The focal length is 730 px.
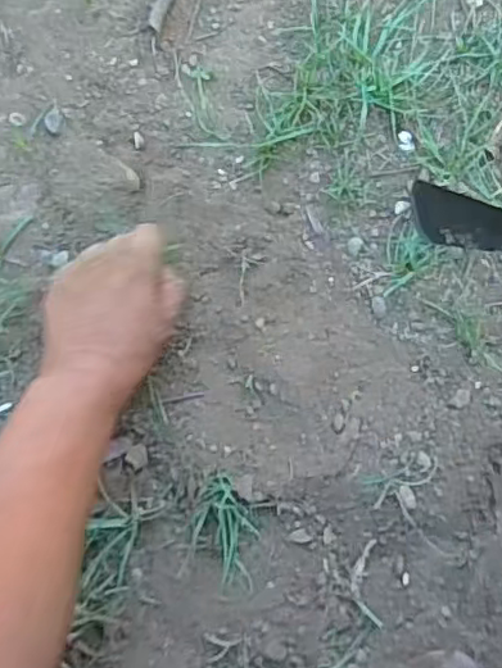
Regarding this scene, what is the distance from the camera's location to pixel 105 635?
1.826 feet

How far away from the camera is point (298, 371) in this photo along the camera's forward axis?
0.56 meters

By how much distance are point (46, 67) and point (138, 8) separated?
9.0cm

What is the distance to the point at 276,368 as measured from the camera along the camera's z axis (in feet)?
1.86

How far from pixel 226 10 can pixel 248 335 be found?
27.1 centimetres

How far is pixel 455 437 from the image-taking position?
21.64 inches

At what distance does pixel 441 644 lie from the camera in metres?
0.55

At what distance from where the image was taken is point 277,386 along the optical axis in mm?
566

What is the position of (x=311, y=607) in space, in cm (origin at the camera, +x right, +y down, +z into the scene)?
(4.5, 17.7, 55.6)

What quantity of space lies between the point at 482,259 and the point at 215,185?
8.52 inches

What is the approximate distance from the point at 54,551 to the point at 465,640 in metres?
0.30

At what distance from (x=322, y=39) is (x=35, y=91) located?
24.3 centimetres

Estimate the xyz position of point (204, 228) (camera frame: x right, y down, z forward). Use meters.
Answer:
(-0.035, -0.085, 0.576)

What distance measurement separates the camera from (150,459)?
1.870ft

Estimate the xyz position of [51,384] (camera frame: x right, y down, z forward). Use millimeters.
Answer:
(-115, 23, 468)

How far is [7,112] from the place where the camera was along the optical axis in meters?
0.60

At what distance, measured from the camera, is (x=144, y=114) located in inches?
23.02

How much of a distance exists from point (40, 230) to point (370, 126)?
0.892 ft
